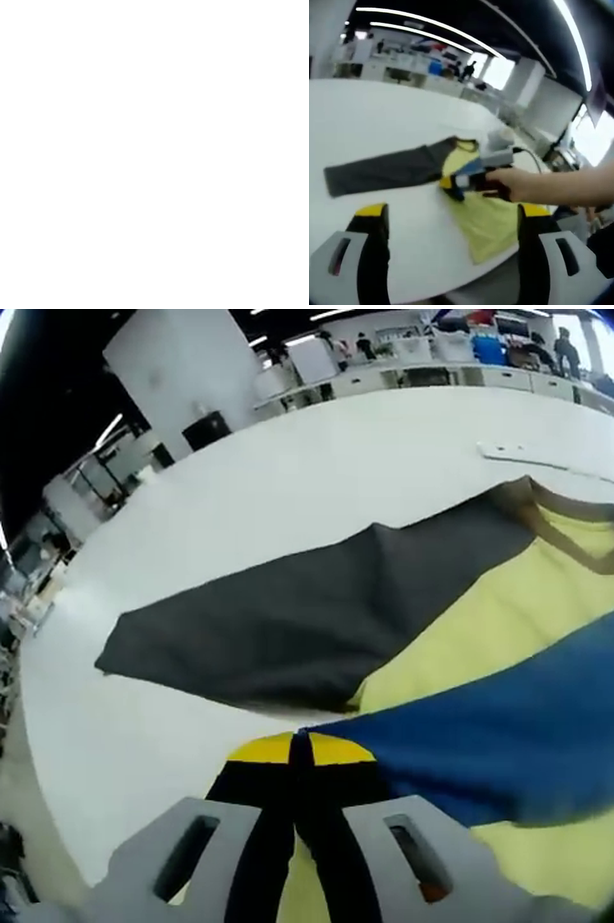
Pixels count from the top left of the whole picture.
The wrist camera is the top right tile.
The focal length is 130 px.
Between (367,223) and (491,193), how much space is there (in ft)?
0.84

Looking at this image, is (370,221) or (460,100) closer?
(370,221)

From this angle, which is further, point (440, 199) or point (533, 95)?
point (533, 95)

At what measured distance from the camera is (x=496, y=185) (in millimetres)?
256

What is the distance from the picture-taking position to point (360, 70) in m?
2.35

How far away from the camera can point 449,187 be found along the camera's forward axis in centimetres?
30.3

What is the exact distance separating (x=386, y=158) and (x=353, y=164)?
0.10 metres

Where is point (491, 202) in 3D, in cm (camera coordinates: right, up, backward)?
(9.0, -14.6, -37.2)

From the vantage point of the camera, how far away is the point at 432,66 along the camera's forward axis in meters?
2.12

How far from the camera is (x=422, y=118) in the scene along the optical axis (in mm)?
600

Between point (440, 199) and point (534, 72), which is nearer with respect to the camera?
point (440, 199)

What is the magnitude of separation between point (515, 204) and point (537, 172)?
15.52 inches

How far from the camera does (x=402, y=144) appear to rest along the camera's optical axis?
403mm

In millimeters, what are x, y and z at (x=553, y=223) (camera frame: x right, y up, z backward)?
(69, -53, -72)

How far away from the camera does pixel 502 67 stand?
16.314ft

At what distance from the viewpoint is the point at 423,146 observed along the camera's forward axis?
1.415 ft

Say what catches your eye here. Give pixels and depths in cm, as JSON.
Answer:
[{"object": "white table", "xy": [339, 121], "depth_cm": 33.0}]

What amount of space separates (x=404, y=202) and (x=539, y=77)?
5.25m
